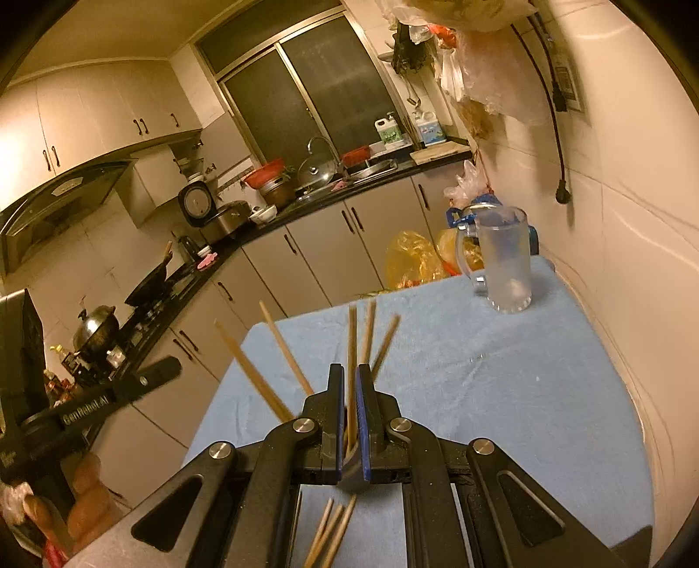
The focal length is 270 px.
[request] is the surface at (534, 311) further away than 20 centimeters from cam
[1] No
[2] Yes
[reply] 2
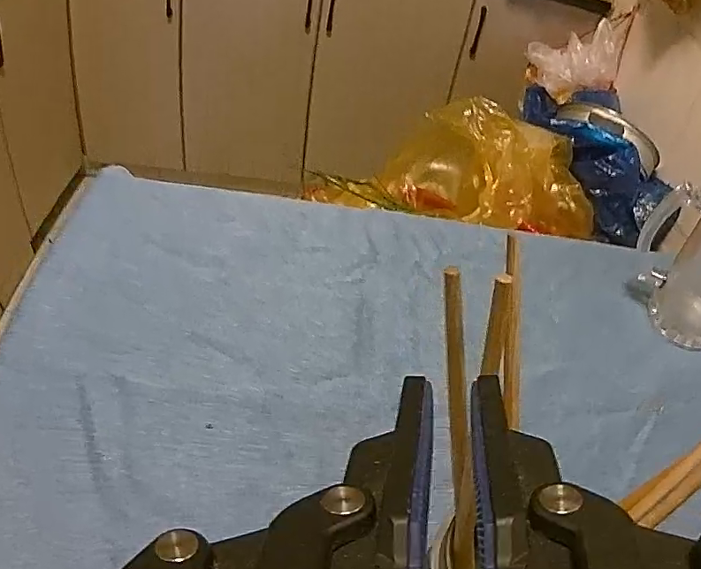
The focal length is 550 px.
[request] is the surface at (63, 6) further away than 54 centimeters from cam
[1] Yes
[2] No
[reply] 1
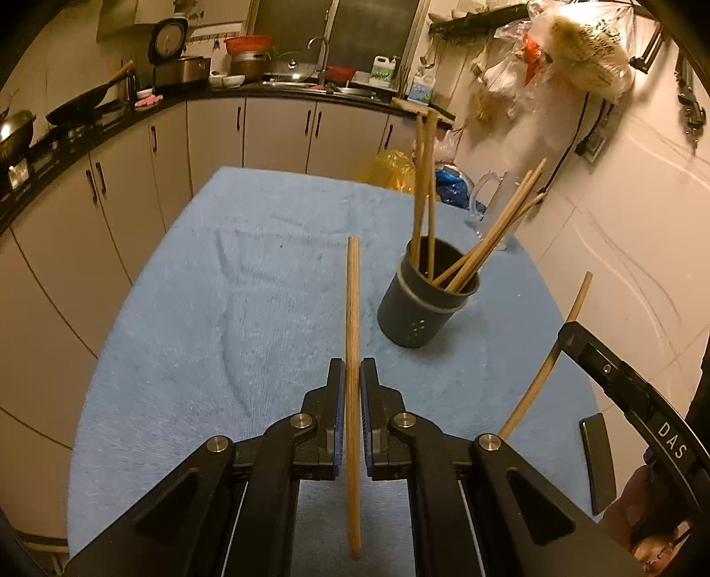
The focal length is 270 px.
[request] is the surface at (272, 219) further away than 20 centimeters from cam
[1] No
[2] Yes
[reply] 2
